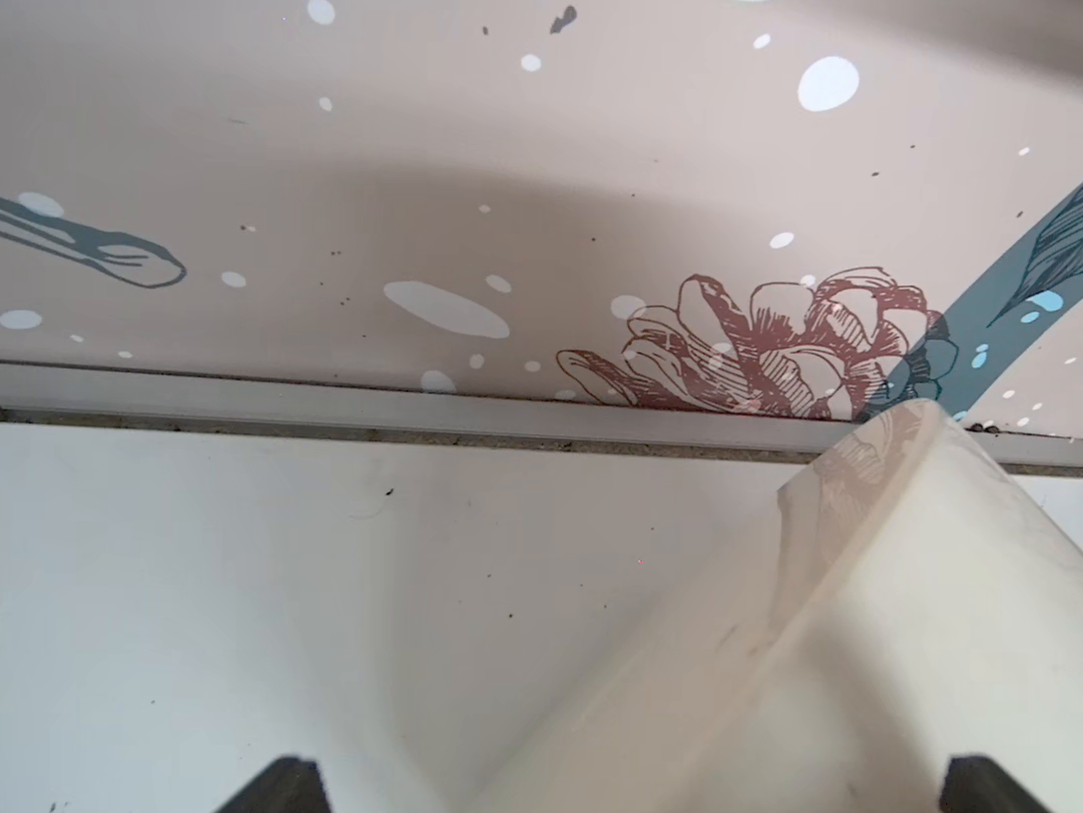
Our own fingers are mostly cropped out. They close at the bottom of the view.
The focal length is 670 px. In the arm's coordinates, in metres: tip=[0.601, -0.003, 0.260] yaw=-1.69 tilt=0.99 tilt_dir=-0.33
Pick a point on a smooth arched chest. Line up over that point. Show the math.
Smooth arched chest: at (883, 648)
Spot straight below the gripper: (472, 788)
Gap right in the picture ≈ 0.039 m
Gap up in the picture ≈ 0.018 m
Picture right, in the arm's axes = (cos(yaw), sin(yaw)) = (cos(-1.69), sin(-1.69)) = (-0.119, -0.993)
Picture up, in the arm's axes = (-sin(yaw), cos(yaw)) = (0.993, -0.119)
Move = gap right × picture right + gap up × picture up = 0.039 × (-0.119, -0.993) + 0.018 × (0.993, -0.119) = (0.013, -0.041) m
Target = tip + move = (0.601, -0.003) + (0.013, -0.041) = (0.614, -0.044) m
Length of the move = √(0.013² + (-0.041)²) = 0.043 m
Lined up to begin with (within 0.02 m)? 0.043 ≥ 0.02, so no
